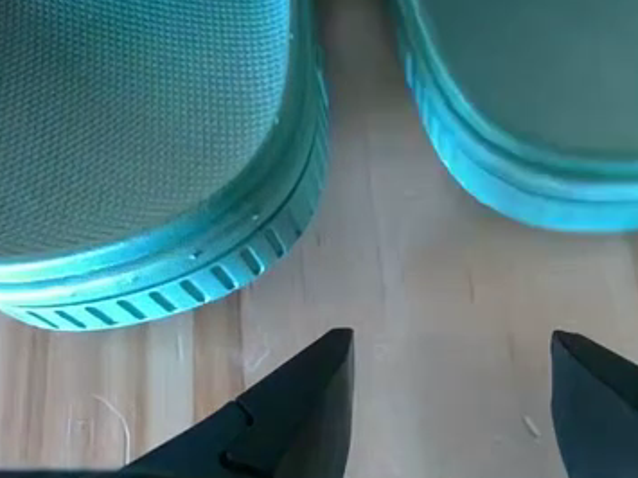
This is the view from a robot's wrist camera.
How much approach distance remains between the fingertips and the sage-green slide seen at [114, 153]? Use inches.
0.5 inches
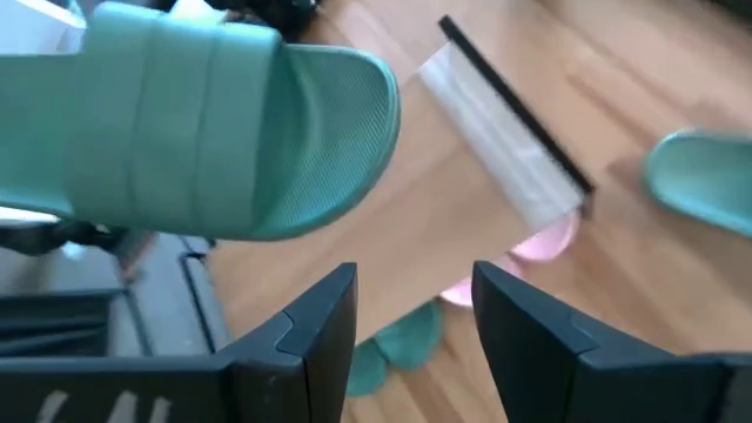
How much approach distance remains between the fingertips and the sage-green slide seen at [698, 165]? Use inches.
10.6 inches
